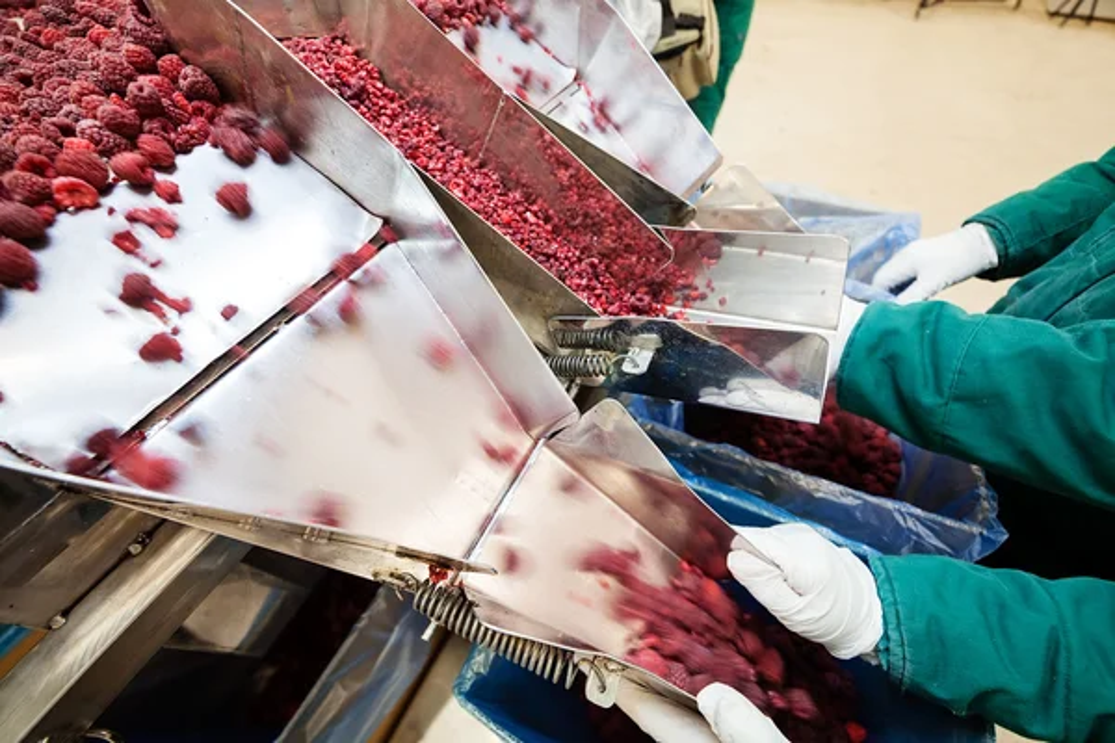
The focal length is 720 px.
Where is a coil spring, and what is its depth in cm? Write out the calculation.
Position in the image: (489, 638)
Opposite edges: (415, 593), (575, 678)
Size in the image = √((575 - 415)² + (678 - 593)²) = 181 px
Physical size ≈ 11.8 cm
Depth = focal length × physical size / size in the image = 720 × 11.8 / 181 = 46.9 cm
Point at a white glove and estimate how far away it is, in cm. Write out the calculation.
Position in the image: (813, 587)
Opposite edges: (736, 530), (879, 638)
Size in the image = √((879 - 736)² + (638 - 530)²) = 179 px
Physical size ≈ 12.1 cm
Depth = focal length × physical size / size in the image = 720 × 12.1 / 179 = 48.7 cm
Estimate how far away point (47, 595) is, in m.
0.370
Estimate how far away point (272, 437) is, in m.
0.418
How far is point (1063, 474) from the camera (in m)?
0.485
